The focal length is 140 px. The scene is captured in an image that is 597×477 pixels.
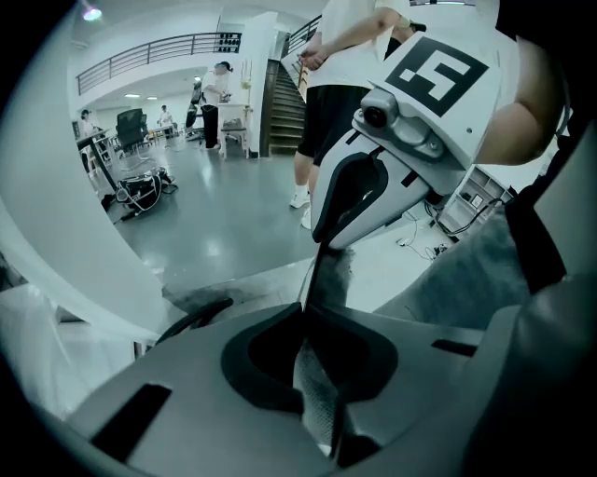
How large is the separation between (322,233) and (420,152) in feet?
0.350

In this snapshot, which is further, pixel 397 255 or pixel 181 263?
pixel 397 255

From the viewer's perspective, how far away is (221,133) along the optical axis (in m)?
1.597

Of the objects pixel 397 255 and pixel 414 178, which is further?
pixel 397 255

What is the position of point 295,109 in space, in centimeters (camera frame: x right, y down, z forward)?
(-11.5, -278.9, 246.6)

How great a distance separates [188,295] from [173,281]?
109 mm

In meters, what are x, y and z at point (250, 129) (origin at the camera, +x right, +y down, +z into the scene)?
(-0.702, -1.520, 1.643)

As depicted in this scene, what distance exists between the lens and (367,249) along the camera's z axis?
1.342 meters

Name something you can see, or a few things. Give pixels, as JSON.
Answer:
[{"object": "broad black strap", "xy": [534, 245]}]

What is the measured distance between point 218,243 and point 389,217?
82.9 cm

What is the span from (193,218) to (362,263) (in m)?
1.399

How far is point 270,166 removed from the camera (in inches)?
65.98

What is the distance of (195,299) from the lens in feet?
1.823

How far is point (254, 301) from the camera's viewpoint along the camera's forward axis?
2.724 ft

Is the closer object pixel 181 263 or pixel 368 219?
pixel 368 219

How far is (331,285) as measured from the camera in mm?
130

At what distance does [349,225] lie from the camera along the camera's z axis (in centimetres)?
11.7

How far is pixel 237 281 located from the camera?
2.063 feet
